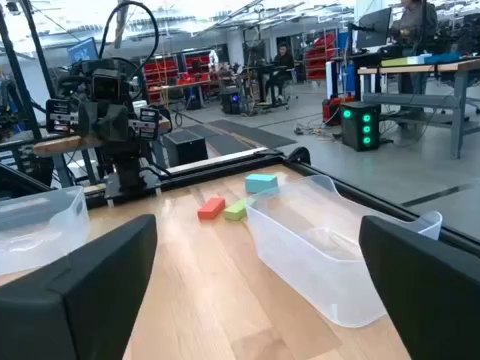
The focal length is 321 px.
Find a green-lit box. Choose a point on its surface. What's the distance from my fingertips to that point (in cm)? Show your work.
Where the fingertips would meet: pixel (255, 231), depth ≈ 10.9 cm
Green-lit box: pixel (361, 126), depth ≈ 354.6 cm
Forward = object depth − fingertip depth = 354.6 − 10.9 = 343.7 cm
Right of the fingertips ≈ 151.0 cm
Down from the fingertips ≈ -57.6 cm
Total distance = √(forward² + right² + down²) = √(343.7² + 151.0² + (-57.6)²) = 379.8 cm
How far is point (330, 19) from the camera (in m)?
5.306
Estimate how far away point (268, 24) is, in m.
5.235
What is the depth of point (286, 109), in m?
5.829
